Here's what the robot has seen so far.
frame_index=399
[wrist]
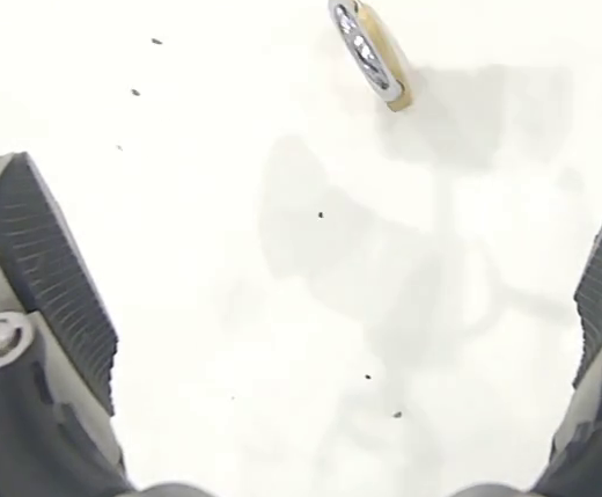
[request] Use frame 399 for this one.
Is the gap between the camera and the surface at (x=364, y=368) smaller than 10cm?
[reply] No
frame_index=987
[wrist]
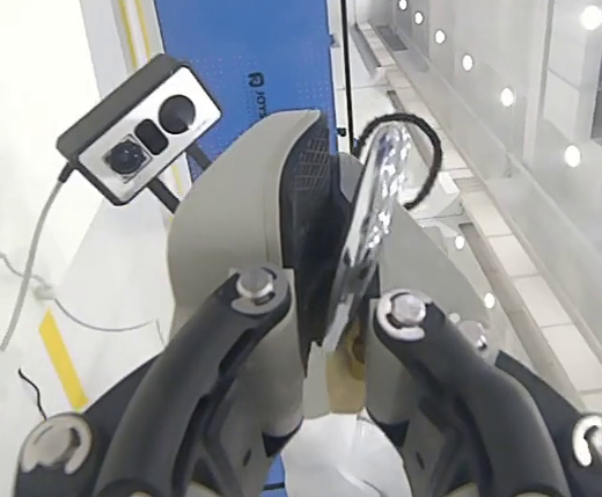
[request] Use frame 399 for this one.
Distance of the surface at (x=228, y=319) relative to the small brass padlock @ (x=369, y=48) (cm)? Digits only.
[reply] 15
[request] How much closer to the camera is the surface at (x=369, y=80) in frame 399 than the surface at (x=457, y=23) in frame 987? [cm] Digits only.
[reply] 677
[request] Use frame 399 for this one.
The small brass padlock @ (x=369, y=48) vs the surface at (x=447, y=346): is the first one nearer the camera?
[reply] Yes
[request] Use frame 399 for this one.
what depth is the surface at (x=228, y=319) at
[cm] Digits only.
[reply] 25
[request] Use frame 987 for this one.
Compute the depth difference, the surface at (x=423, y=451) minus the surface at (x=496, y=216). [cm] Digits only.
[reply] -643
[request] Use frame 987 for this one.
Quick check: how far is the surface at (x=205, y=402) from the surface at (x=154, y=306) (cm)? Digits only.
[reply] 298
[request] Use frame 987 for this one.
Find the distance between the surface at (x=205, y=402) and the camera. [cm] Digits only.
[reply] 8
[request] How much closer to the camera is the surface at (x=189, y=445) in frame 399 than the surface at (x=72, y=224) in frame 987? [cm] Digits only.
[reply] 24
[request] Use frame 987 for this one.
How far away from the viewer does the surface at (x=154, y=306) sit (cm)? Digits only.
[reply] 296
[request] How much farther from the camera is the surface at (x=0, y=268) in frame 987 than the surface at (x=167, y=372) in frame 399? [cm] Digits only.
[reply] 12
